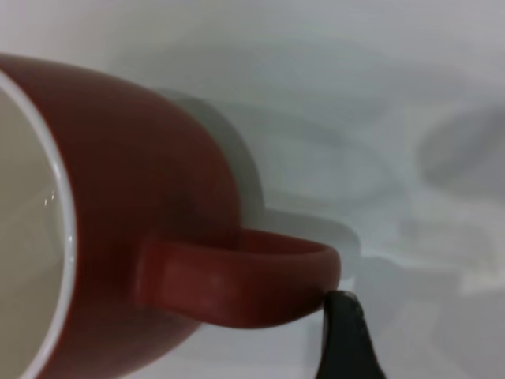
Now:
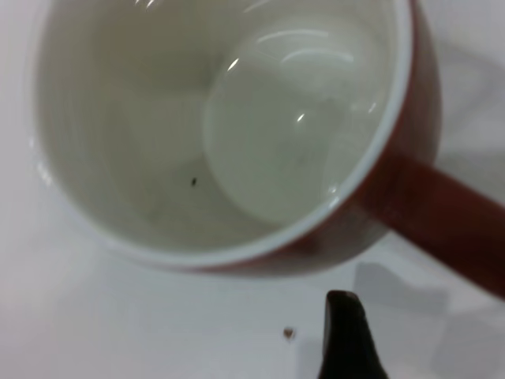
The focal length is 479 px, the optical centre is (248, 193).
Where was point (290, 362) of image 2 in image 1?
out of view
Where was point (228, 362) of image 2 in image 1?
out of view
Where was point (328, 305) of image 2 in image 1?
on the gripper
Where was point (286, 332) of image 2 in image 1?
out of view
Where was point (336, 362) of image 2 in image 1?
on the gripper
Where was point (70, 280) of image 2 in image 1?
out of view
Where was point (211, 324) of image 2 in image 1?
out of view
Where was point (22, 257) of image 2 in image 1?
out of view
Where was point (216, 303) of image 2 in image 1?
out of view
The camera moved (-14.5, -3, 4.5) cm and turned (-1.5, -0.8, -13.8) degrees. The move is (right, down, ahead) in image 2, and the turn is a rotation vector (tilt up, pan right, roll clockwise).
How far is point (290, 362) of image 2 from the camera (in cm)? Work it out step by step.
Match in image 1: out of view, so can't triangulate
Depth ~ 16.5 cm
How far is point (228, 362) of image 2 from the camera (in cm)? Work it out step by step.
Match in image 1: out of view, so can't triangulate
Depth ~ 17.2 cm
